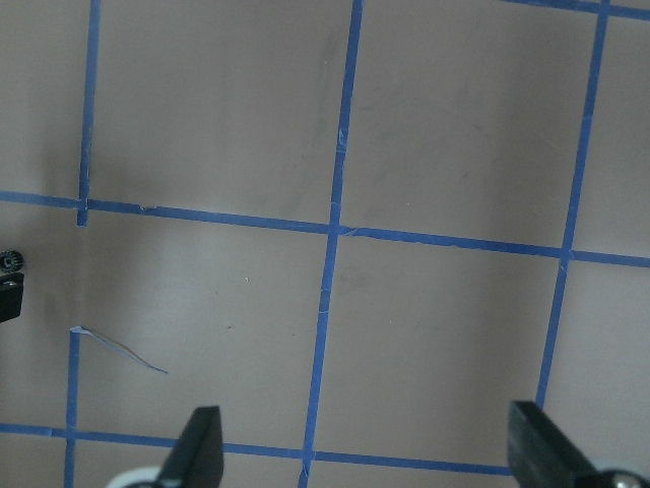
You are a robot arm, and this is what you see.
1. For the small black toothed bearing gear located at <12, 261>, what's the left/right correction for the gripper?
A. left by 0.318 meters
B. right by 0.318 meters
A. left by 0.318 meters
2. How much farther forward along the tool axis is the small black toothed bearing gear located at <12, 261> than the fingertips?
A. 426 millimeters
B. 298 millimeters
B. 298 millimeters
